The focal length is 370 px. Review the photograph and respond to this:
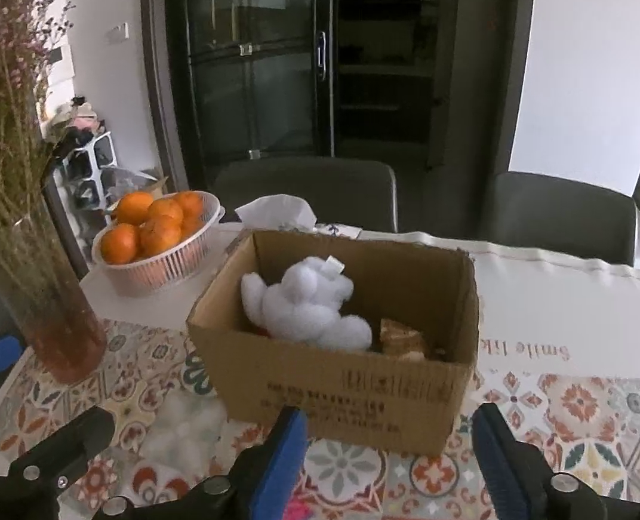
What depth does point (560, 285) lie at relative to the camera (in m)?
0.512

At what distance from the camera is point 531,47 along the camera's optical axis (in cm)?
100.3

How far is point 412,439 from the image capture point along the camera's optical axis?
296 mm

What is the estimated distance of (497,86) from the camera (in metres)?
1.303

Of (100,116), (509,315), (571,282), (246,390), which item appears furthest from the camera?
(100,116)

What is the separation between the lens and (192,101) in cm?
157.9

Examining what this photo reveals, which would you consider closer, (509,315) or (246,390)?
(246,390)

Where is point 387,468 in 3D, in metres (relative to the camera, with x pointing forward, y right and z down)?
(0.312, 0.061, 0.202)

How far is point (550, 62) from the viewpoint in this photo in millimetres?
1008

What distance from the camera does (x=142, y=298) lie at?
0.576 metres

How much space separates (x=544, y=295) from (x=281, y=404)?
0.433 meters

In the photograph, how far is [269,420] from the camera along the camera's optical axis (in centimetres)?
34.9

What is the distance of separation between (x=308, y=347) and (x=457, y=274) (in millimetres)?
180

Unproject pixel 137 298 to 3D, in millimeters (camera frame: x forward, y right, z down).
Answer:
(577, -316, 53)

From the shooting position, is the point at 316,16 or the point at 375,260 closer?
the point at 375,260

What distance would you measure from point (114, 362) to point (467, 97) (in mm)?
1549

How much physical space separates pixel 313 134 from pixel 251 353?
1.423m

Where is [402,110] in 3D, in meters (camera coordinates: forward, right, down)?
(1.523, 0.339, -0.676)

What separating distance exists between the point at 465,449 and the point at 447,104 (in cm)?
147.9

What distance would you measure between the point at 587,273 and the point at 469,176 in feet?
3.761

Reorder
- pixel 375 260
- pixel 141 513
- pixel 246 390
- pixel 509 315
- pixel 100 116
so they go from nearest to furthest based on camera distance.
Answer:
pixel 141 513, pixel 246 390, pixel 375 260, pixel 509 315, pixel 100 116

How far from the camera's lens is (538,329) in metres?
0.441
